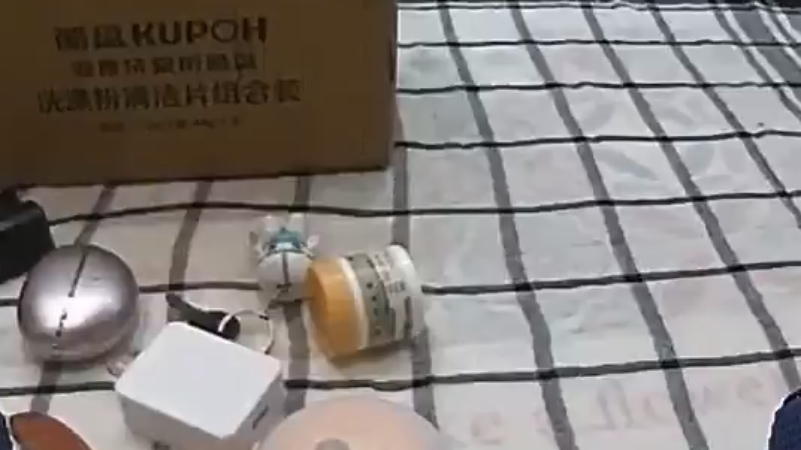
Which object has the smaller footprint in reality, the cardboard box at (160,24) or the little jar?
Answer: little jar
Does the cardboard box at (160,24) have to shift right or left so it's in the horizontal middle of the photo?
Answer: right
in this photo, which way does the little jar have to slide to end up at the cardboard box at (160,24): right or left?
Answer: left
